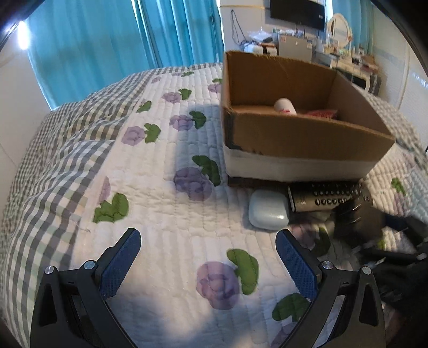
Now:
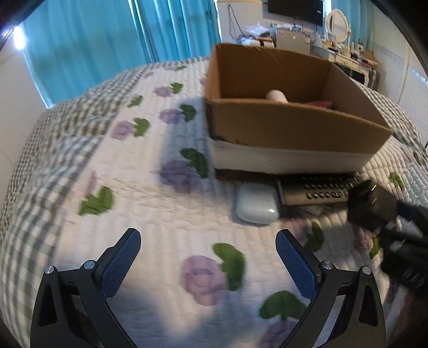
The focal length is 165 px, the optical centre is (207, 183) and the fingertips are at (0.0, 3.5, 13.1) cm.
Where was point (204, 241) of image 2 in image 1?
[219, 247]
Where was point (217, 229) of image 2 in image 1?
[230, 235]
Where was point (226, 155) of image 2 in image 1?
[241, 163]
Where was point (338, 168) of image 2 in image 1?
[344, 175]
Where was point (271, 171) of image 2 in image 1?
[282, 179]
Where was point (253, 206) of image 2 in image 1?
[264, 212]
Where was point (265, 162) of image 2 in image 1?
[276, 171]
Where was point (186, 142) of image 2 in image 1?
[197, 149]
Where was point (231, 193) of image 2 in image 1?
[243, 200]
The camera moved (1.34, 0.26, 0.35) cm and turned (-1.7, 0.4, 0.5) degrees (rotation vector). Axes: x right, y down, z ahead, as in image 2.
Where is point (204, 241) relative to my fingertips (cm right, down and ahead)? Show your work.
Same point in image 1: (219, 247)
Lens distortion: too large to triangulate
Estimated depth ≈ 15.3 cm
Right of the camera ≈ -0.3 cm
Down from the camera ≈ 5.6 cm
From the fingertips = (right, down, depth) - fingertips = (-0.3, 5.6, 15.3) - (0.0, 3.5, 13.1) = (-0.3, 2.1, 2.2) cm
Between the fingers? no
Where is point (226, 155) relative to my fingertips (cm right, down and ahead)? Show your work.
Same point in image 1: (241, 163)
Lens distortion: small
Corrected for the turn = (241, 163) rotated by (1.7, -0.4, -0.5) degrees = (240, 158)
Parallax in x = 240 - 226 = 14 px
Pixels from centre = 240 - 207 = 33 px
Depth = (focal length × move right - pixels from centre × move ahead) / parallax = (165 × 1.34 - 33 × 0.35) / 14 = (221.1 - 11.55) / 14 = 209.55 / 14 = 15.0 cm
Right of the camera = (x - centre x) × depth / focal length = (226 - 207) × 15.0 / 165 = 1.7 cm
Down from the camera = (y - centre y) × depth / focal length = (155 - 183) × 15.0 / 165 = -2.5 cm
From the fingertips = (right, down, depth) - fingertips = (1.7, -2.5, 15.0) - (0.0, 3.5, 13.1) = (1.7, -6.0, 1.9) cm
Between the fingers? no
